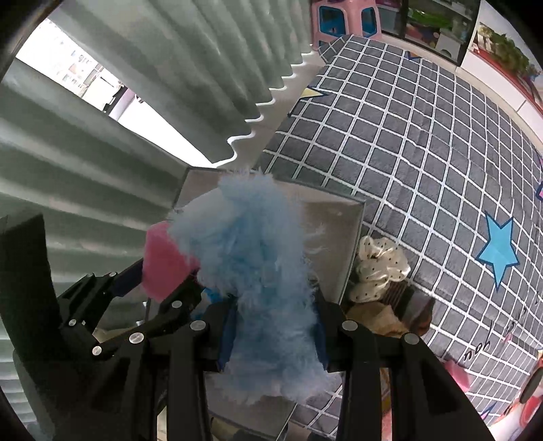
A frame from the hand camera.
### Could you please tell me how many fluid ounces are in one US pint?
There are 16 US fluid ounces in one US pint.

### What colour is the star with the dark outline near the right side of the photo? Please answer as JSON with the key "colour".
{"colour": "light blue"}

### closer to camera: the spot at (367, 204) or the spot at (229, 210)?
The spot at (229, 210).

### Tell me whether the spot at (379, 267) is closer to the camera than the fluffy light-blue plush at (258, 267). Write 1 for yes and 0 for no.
0

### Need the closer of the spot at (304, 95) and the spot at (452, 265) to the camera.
The spot at (452, 265).

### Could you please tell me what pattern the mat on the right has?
It has a grid of pale lines forming squares.

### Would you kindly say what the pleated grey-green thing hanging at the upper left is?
It looks like a curtain.

